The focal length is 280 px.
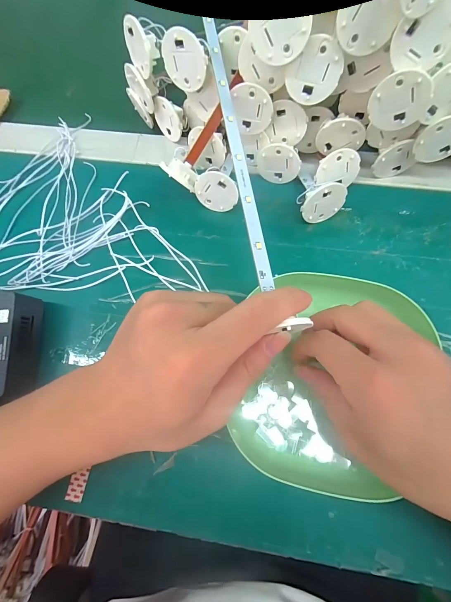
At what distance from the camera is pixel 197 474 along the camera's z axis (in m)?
0.204

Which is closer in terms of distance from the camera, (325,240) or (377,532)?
(377,532)

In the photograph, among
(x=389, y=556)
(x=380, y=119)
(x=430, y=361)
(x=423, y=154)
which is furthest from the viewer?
(x=423, y=154)

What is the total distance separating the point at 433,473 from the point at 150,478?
17.4 centimetres

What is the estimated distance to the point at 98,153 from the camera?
0.292 m

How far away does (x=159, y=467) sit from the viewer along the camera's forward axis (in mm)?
205

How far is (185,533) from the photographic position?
7.60 inches

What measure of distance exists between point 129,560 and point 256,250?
0.450 meters

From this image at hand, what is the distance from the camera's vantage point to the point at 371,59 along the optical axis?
0.200 metres

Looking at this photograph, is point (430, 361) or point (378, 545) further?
point (378, 545)

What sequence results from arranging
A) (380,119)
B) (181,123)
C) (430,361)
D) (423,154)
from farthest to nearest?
(181,123), (423,154), (380,119), (430,361)

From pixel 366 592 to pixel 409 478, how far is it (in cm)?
39.3

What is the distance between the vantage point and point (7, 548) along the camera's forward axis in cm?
77.1

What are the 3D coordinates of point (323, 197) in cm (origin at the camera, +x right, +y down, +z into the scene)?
(8.0, -8.5, 23.2)

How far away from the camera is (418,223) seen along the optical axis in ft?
0.821

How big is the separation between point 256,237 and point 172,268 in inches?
3.93

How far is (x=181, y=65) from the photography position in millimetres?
223

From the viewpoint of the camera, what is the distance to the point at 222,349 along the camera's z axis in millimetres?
126

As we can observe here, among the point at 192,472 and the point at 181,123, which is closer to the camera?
the point at 192,472

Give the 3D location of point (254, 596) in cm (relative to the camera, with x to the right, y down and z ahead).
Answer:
(3.1, 32.2, 31.0)

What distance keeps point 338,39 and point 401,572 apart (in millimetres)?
346

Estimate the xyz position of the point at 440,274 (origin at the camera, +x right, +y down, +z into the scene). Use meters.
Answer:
(0.180, -0.022, 0.237)

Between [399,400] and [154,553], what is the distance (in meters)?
0.430
